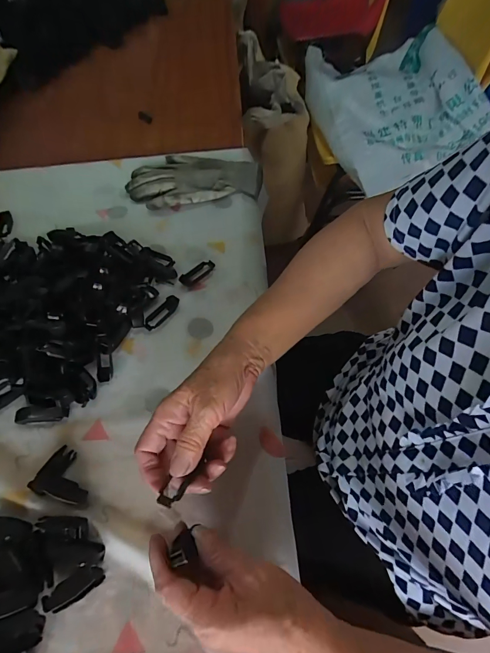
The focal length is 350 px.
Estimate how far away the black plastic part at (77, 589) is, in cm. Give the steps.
Opposite edges: (44, 611), (101, 567)
Real size ≈ 6.5 cm
Size in the image = √((101 − 44)² + (611 − 567)²) = 72 px
Distance = focal length × real size / size in the image = 350 × 6.5 / 72 = 31.6 cm
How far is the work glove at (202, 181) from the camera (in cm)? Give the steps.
Opposite edges: (127, 182), (262, 181)
Real size ≈ 22.2 cm
Size in the image = √((262 − 127)² + (182 − 181)²) = 135 px
Distance = focal length × real size / size in the image = 350 × 22.2 / 135 = 57.6 cm
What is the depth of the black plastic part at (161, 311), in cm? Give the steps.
Opposite edges: (145, 329), (178, 297)
Real size ≈ 5.9 cm
Size in the image = √((178 − 145)² + (329 − 297)²) = 46 px
Distance = focal length × real size / size in the image = 350 × 5.9 / 46 = 44.9 cm
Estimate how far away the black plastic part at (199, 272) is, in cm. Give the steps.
Opposite edges: (182, 284), (215, 264)
Real size ≈ 5.4 cm
Size in the image = √((215 − 182)² + (284 − 264)²) = 39 px
Distance = focal length × real size / size in the image = 350 × 5.4 / 39 = 48.5 cm
